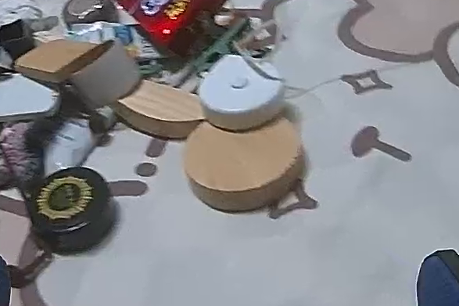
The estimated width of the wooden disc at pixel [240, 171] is 6.3 centimeters.
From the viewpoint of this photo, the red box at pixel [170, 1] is 33.9 centimeters away.
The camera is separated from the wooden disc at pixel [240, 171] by 25.3 centimeters.
